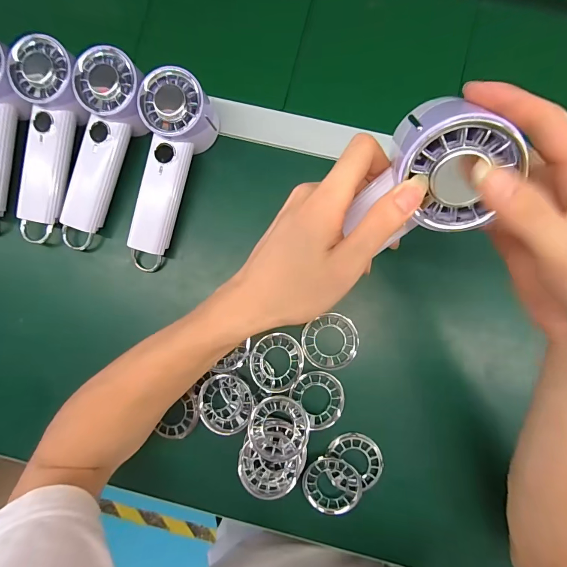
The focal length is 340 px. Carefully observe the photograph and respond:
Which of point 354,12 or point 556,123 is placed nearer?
point 556,123

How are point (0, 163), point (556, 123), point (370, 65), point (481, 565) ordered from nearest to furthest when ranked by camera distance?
point (556, 123) < point (481, 565) < point (0, 163) < point (370, 65)

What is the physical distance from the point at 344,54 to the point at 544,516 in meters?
0.498

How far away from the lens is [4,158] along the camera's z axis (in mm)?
371

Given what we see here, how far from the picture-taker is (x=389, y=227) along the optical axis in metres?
0.187

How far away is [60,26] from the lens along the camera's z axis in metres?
0.907

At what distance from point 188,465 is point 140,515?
2.835 feet

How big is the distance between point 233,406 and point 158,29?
43.8cm

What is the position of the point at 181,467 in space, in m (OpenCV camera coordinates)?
(-0.126, 0.227, 0.421)

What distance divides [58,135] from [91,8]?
0.933 meters

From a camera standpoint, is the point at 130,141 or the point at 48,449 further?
the point at 130,141

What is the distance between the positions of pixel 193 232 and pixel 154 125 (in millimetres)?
108

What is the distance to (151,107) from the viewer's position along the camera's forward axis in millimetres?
329

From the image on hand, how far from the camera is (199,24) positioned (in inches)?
15.97

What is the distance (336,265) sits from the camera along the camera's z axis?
0.190 meters

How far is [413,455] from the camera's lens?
39.2 cm

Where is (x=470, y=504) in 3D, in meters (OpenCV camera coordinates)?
(0.191, 0.225, 0.349)

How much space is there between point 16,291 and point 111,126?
0.210 metres

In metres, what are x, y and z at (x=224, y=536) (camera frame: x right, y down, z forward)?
(-0.074, 0.319, 0.430)

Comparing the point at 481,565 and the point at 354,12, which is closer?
the point at 481,565

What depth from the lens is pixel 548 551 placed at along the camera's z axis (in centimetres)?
26.0

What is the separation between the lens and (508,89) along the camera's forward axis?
0.606 feet

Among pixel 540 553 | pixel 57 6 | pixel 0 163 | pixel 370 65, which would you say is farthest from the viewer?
pixel 57 6
